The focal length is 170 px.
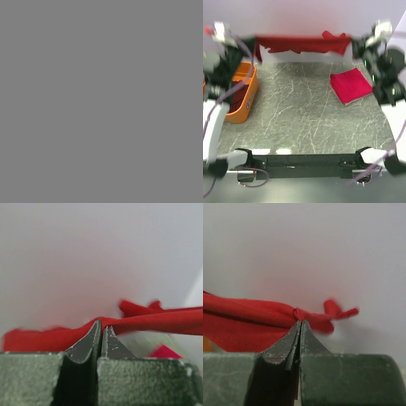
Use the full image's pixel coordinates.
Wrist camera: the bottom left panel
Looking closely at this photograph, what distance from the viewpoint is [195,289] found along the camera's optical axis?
34.19 inches

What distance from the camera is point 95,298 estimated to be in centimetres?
63.7

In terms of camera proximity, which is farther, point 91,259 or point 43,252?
point 91,259

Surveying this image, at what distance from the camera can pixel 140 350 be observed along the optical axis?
0.864 metres

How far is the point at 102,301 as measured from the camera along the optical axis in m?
0.659

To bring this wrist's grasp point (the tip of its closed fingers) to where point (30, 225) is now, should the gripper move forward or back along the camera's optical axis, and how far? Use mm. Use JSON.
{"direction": "forward", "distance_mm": 272}

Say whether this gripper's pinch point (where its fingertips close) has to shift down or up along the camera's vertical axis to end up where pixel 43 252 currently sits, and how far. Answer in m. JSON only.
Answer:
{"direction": "up", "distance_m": 0.164}

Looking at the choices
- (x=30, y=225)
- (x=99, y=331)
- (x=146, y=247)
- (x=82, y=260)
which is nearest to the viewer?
(x=99, y=331)

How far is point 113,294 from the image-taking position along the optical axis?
658 mm

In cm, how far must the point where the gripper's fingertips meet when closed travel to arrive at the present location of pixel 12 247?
40.1

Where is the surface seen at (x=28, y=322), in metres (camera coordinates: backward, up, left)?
(-0.580, -0.063, 0.252)

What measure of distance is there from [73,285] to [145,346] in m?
0.556

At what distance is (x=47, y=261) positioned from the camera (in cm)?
48.8

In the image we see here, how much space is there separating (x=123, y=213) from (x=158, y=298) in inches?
17.21

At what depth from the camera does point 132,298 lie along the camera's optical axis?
71.7 centimetres

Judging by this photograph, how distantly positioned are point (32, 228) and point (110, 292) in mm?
340

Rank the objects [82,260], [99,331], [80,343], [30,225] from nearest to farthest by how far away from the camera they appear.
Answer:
1. [80,343]
2. [99,331]
3. [30,225]
4. [82,260]

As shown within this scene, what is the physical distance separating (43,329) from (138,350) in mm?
495

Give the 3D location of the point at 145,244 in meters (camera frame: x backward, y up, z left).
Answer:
(-0.586, 0.216, -0.160)

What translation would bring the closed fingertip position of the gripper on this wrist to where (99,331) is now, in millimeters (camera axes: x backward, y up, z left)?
(32, 0, 4)

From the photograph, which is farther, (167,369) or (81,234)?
(81,234)

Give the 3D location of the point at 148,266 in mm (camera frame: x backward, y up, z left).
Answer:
(-648, 152, -187)

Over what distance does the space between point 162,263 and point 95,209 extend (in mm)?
352

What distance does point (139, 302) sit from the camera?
0.748 meters

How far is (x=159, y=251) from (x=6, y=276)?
0.526 metres

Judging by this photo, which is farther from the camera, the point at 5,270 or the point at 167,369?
the point at 5,270

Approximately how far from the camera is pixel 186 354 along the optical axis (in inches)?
35.78
